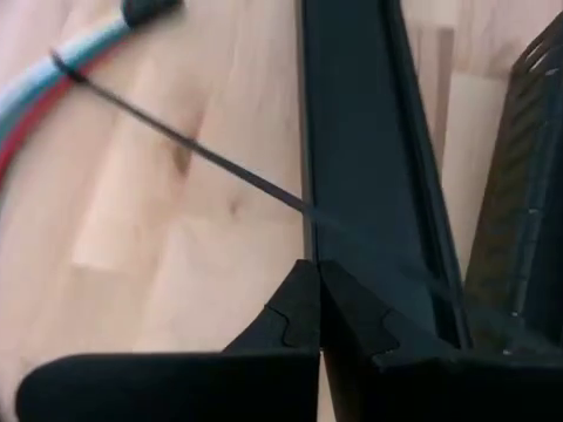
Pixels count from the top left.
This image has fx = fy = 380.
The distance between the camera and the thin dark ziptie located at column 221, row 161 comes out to 0.20m.
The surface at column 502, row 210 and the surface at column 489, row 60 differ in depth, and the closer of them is the surface at column 502, row 210.
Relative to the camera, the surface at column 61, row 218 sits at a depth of 0.19m.
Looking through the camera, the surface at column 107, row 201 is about 0.19m away.
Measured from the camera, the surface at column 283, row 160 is 0.20m away.
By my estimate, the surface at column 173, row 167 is 0.20m from the camera.
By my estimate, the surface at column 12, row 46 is 0.22m from the camera.
